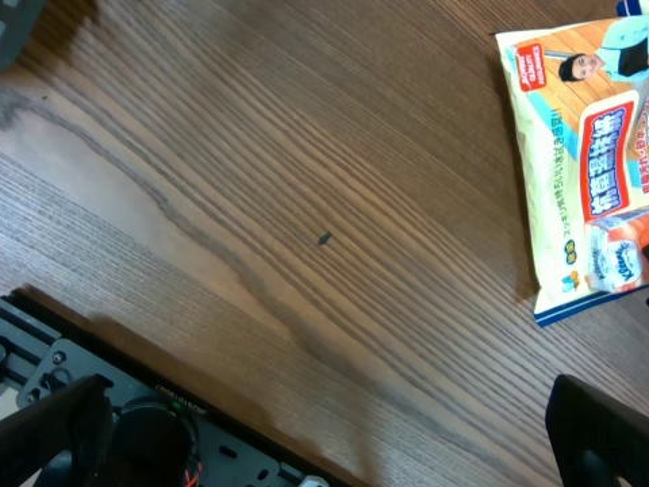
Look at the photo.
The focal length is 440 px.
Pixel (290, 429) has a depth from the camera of 38 cm.
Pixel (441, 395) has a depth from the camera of 38 cm.
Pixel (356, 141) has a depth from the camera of 33 cm.
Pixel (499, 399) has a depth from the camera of 39 cm.
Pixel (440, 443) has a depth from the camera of 39 cm.
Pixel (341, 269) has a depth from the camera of 35 cm.
